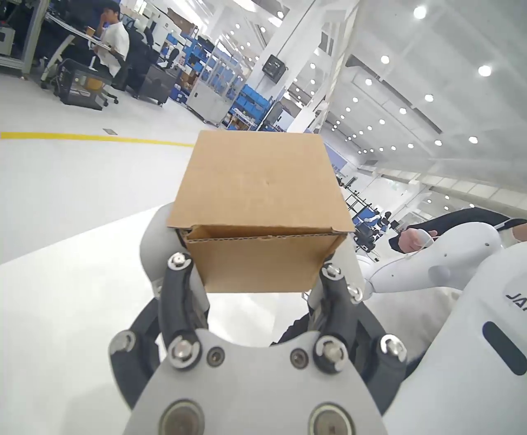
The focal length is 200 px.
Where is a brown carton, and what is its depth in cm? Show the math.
Pixel: (263, 194)
Opposite edges: (171, 211), (348, 211)
Span in the image = 348 - 171 = 177 px
Real span: about 8.5 cm
Depth = focal length * real span / span in the image = 200 * 8.5 / 177 = 9.6 cm
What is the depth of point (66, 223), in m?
1.150
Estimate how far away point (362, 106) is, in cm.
728.8
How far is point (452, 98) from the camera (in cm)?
468.4
